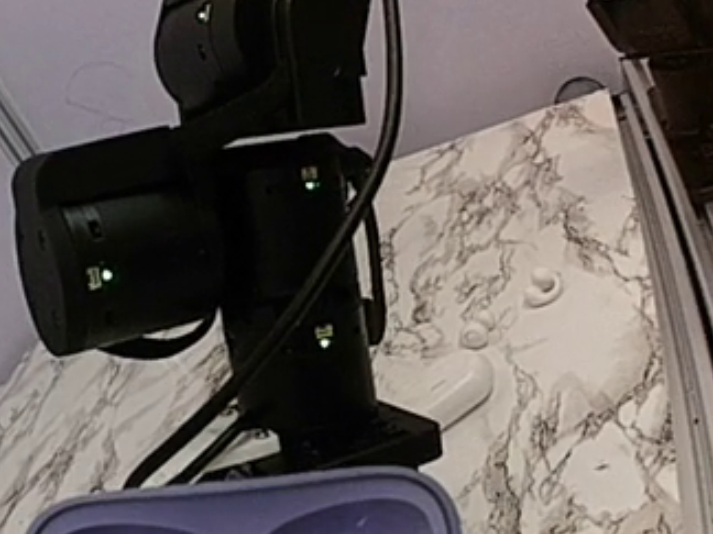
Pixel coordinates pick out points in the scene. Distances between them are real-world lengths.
Input: Please estimate how far pixel (x=630, y=394) lies from pixel (x=353, y=473).
Output: ~29.9 centimeters
Input: depth of pixel (x=190, y=69)
Output: ~26.0 centimeters
Input: I'd like the distance from the camera to pixel (x=476, y=394).
Output: ~41.2 centimeters
Input: Quick one: pixel (x=47, y=67) nearer the lens than pixel (x=630, y=394)?
Output: No
Input: closest to cam between pixel (x=529, y=49) and pixel (x=467, y=284)?
Output: Pixel (x=467, y=284)
Input: What is the depth value of pixel (x=353, y=473)?
Output: ~10.3 centimeters
Input: Please estimate how far pixel (x=467, y=284) lies from pixel (x=190, y=69).
Output: ~31.0 centimeters
